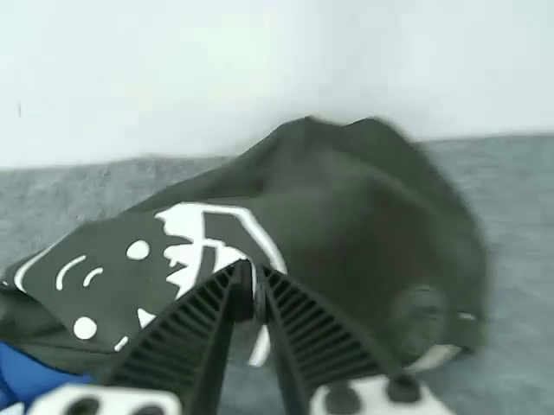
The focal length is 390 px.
- lens-to-spot at (x=447, y=124) distance (cm): 26.8
- the spot at (x=167, y=159) camera distance (cm): 28.8
- camera-to-spot at (x=368, y=399) distance (cm): 7.5
